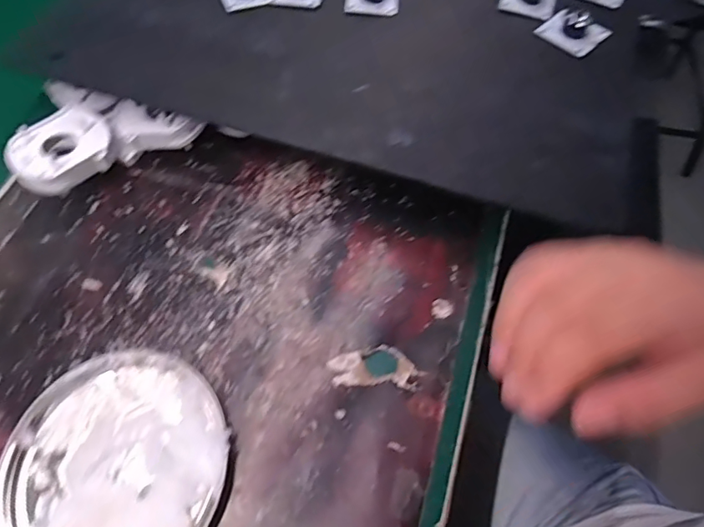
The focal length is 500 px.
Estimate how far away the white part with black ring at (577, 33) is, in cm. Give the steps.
Edges: (552, 16), (593, 50)
True size ≈ 4.3 cm
Size in the image = sqrt((593 - 552)^2 + (50 - 16)^2) = 53 px
Distance = focal length * true size / size in the image = 500 * 4.3 / 53 = 40.6 cm
